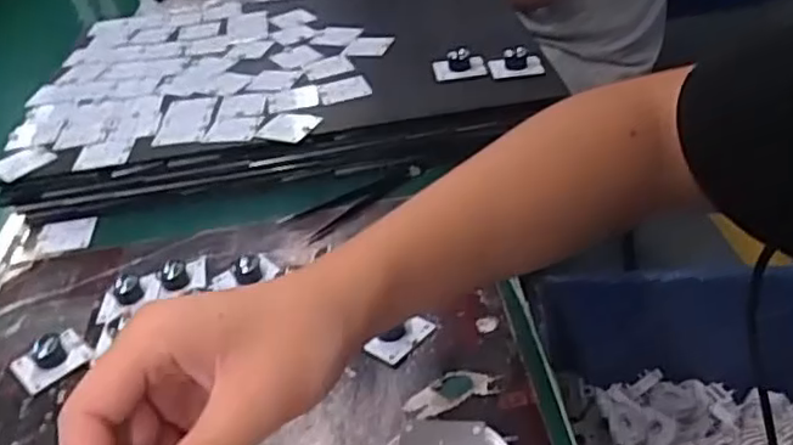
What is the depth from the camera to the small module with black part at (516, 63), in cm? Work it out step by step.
Edges: (487, 65), (541, 60)
True size across the line of sight ≈ 4.9 cm
Size in the image = √((541 − 487)² + (65 − 60)²) = 54 px
Focal length ≈ 750 px
Depth = focal length × true size / size in the image = 750 × 4.9 / 54 = 68.1 cm
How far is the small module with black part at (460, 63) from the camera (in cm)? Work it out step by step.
Edges: (431, 67), (484, 61)
True size across the line of sight ≈ 4.8 cm
Size in the image = √((484 − 431)² + (67 − 61)²) = 53 px
Depth = focal length × true size / size in the image = 750 × 4.8 / 53 = 67.9 cm
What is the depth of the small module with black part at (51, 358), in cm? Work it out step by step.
Edges: (16, 379), (83, 338)
True size across the line of sight ≈ 5.1 cm
Size in the image = √((83 − 16)² + (379 − 338)²) = 79 px
Depth = focal length × true size / size in the image = 750 × 5.1 / 79 = 48.4 cm
